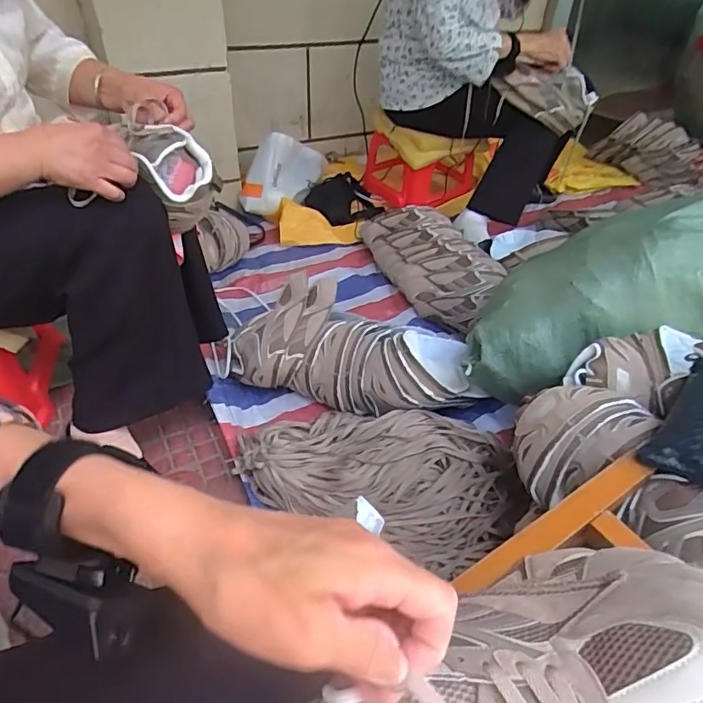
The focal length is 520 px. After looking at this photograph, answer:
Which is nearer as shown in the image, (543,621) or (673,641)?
(673,641)

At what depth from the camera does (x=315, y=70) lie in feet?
6.46

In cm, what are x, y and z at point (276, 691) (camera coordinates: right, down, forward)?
(-4.5, 20.2, 31.0)

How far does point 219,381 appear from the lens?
1041mm

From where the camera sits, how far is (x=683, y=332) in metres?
0.86

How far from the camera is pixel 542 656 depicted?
0.26 m

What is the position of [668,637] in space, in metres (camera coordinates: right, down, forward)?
(0.146, 0.132, 0.240)

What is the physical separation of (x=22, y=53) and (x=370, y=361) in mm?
693

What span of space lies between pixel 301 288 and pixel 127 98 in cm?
43.6

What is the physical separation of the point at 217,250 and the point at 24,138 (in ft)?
2.48

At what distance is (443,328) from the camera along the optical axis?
1.27m

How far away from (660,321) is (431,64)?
985 millimetres

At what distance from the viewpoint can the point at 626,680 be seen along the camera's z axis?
23.6cm

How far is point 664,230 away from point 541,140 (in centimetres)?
73.6

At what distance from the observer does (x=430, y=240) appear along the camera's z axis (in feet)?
4.48

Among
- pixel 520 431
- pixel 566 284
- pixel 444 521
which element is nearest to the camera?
pixel 520 431

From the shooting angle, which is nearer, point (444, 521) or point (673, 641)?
point (673, 641)

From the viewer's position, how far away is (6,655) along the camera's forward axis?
33.2cm

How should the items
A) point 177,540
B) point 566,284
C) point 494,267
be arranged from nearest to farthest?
1. point 177,540
2. point 566,284
3. point 494,267

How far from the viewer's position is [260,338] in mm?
1030

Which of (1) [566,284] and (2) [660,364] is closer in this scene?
(2) [660,364]

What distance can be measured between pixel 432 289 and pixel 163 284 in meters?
0.70

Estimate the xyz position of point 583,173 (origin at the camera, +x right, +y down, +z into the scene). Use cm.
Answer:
(91.7, -70.2, 205.7)
